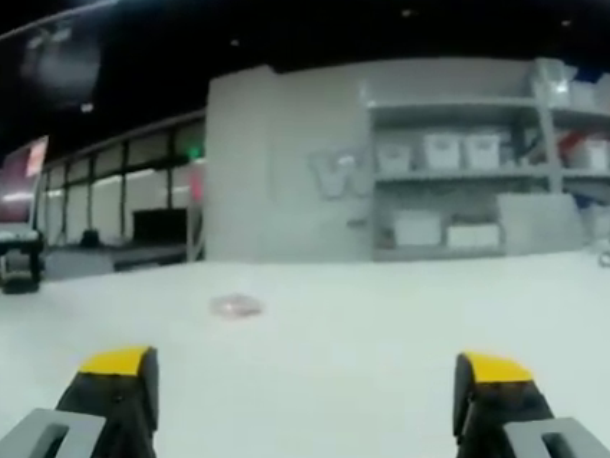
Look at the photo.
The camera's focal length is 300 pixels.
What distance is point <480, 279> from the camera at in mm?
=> 635 mm
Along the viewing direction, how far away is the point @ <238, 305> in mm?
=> 463 mm
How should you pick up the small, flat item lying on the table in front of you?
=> Pinch it gently from above.
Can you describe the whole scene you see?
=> You are looking across a mostly empty table with a small, flat item lying on it, and your two gripper fingers are visible at the bottom. Behind the table is a pale wall with shelves holding several bins. To the left are large windows or glass panels, and the ceiling is dark.
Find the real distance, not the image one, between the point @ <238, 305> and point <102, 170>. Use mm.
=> 5054 mm
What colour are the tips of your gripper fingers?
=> The tops of the fingertips are yellow.
